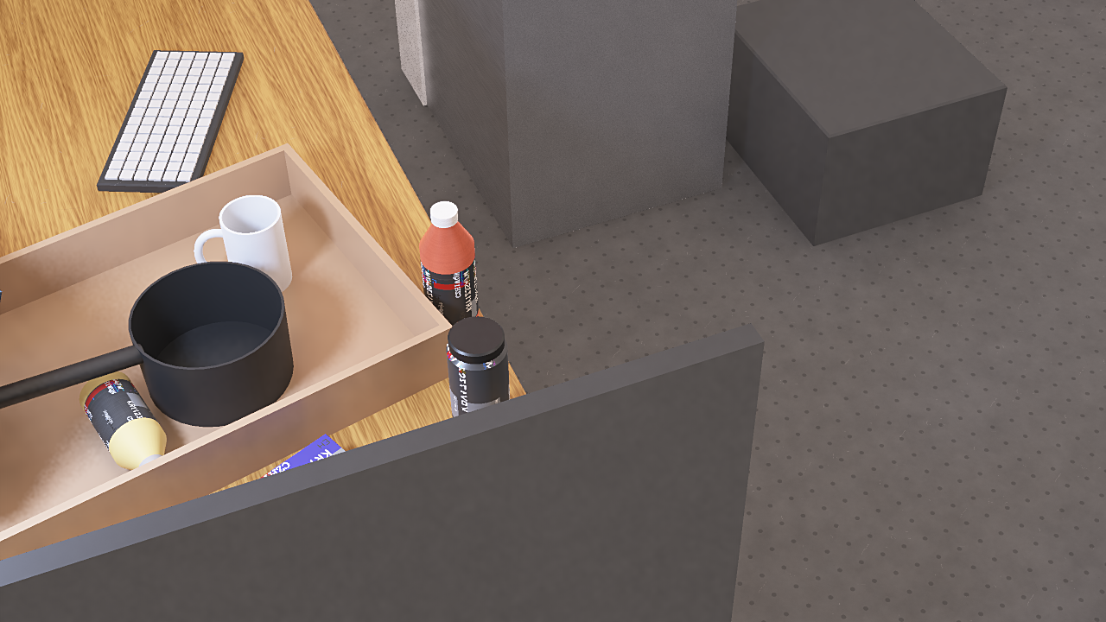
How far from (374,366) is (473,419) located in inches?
25.56

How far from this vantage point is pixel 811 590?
239.9 cm

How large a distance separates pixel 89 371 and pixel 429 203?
151.8 centimetres

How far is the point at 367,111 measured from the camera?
82.57 inches

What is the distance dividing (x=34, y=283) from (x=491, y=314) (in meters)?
1.15

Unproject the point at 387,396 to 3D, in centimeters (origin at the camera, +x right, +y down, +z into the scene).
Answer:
(-18.4, 9.4, 169.4)

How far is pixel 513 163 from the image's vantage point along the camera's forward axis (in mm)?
2833

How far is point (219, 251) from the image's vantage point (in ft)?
6.20

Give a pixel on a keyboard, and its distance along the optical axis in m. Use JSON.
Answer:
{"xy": [171, 121], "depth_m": 2.059}

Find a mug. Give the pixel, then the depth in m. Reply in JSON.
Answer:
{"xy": [252, 237], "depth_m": 1.761}

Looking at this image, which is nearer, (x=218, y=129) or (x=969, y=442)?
(x=218, y=129)

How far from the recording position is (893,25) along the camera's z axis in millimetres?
3030

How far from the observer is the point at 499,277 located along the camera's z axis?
2.92 metres

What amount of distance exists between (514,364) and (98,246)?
3.440 ft

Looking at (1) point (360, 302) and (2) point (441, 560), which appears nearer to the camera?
(2) point (441, 560)

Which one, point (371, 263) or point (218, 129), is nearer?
point (371, 263)

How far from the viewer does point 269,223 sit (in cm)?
183.1

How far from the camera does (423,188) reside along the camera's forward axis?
10.218 ft

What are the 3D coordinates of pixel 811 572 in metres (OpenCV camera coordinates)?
(0.411, 0.415, 2.424)
